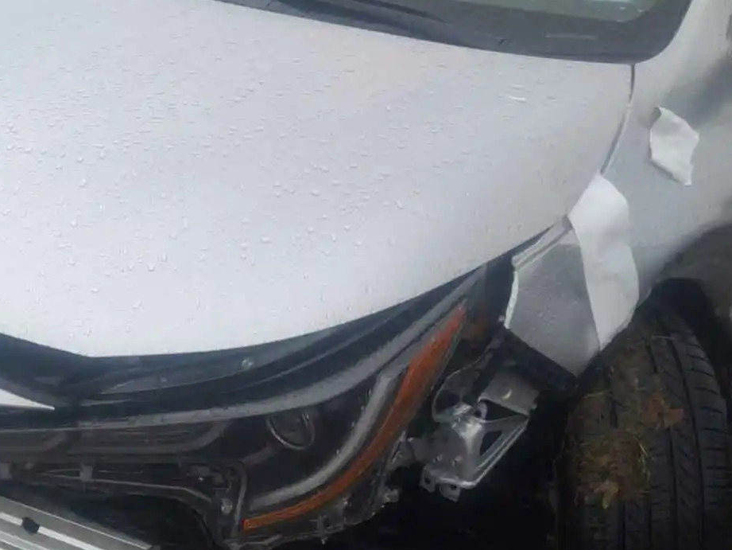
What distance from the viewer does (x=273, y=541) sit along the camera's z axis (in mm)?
1606

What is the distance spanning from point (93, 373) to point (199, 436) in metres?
0.17

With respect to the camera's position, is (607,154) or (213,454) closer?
(213,454)

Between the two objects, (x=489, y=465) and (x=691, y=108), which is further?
(x=691, y=108)

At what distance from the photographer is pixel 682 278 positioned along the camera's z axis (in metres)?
2.01

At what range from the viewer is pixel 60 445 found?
1.52 metres

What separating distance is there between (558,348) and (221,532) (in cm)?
58

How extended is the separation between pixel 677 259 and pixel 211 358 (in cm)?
86

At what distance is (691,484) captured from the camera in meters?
1.98

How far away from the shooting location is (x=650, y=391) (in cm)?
197

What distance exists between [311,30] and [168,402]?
3.15 feet

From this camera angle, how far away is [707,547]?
6.48 feet

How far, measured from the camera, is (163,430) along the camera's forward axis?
5.04ft

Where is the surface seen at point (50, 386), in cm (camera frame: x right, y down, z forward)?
(-44, 16, 154)

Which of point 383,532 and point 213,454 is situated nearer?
point 213,454

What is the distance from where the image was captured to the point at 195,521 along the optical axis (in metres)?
1.68

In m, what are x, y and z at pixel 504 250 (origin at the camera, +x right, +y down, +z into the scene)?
(0.20, -0.04, 1.70)

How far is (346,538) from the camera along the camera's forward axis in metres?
1.85

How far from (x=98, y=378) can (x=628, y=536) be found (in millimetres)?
934

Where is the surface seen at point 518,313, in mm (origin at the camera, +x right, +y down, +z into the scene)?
(223, 57, 1689)

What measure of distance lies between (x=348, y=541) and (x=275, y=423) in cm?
37
